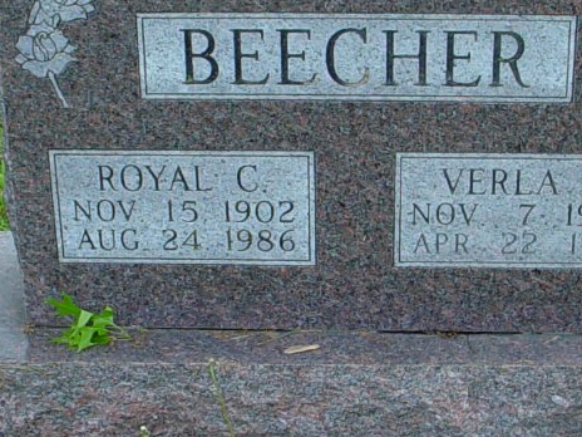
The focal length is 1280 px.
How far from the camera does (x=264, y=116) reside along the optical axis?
9.47ft

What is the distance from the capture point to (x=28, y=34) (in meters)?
2.82

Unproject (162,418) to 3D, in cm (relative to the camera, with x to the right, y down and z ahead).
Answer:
(-30, 47, 308)

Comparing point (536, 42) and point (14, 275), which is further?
point (14, 275)

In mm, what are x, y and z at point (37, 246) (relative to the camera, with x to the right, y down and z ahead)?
(-598, 66, 3063)

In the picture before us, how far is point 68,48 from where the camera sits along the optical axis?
2.83 meters

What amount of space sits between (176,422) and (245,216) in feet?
1.72

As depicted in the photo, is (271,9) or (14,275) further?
(14,275)

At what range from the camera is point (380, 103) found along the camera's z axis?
9.36ft

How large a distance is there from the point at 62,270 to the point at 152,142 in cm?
41

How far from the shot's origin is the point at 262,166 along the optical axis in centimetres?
294

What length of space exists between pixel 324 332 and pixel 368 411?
0.22m

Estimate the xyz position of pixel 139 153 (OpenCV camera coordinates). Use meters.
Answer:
(-0.34, -0.15, 2.95)

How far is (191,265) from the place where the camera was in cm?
307

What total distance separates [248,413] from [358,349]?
0.30m

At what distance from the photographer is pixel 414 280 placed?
3038 millimetres

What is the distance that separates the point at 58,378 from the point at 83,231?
347mm

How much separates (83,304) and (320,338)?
0.58 m

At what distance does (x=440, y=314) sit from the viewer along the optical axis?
3.07 meters

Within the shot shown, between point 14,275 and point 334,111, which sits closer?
point 334,111

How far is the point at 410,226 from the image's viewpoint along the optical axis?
2979 millimetres
